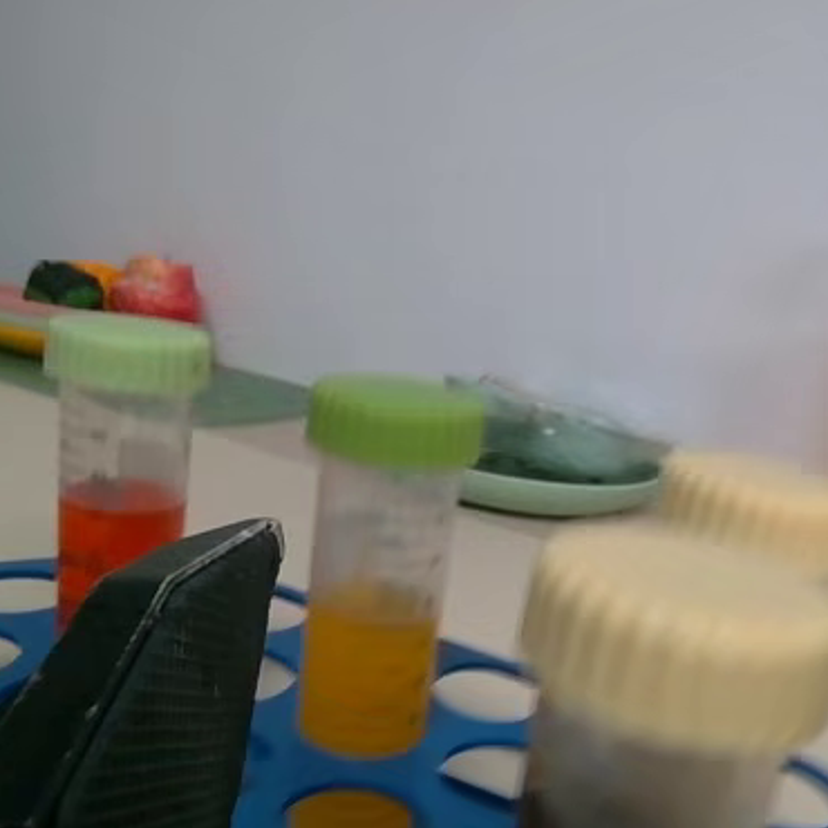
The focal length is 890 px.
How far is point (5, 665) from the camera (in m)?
0.20
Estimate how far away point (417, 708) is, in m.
0.18
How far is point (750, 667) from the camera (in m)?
0.08
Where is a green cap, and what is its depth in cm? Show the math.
Pixel: (392, 421)
Edge pixels: (307, 422), (482, 422)
Size in the image = 482 - 307 = 175 px
Real size: about 3.3 cm
Distance from the camera = focal length * real size / size in the image = 890 * 3.3 / 175 = 16.8 cm
